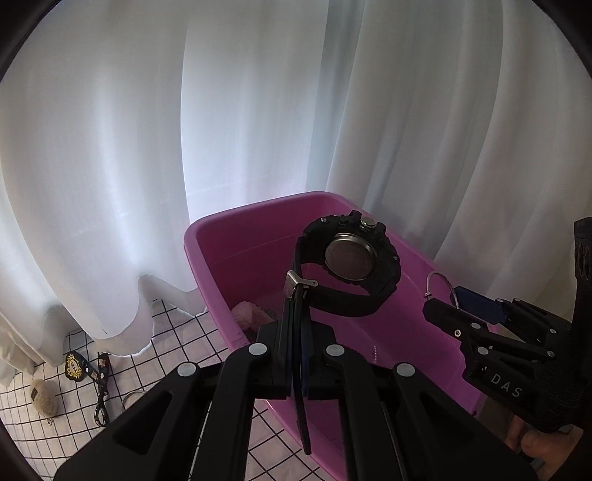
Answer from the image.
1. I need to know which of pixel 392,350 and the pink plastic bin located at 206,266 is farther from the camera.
pixel 392,350
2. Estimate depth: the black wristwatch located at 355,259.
13.7 centimetres
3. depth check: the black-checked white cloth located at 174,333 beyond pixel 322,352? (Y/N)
Y
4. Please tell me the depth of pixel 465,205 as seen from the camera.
25.7 centimetres
